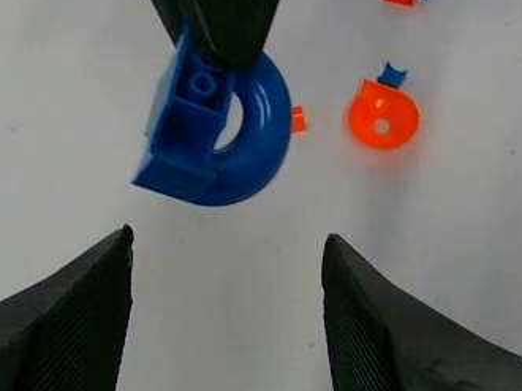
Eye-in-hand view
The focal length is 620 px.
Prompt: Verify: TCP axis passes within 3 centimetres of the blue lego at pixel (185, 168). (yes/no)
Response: yes

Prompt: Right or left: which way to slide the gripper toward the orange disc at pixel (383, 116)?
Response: right

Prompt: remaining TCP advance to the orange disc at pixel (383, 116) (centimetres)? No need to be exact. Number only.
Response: 22

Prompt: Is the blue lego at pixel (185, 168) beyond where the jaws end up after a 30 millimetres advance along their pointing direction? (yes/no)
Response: no

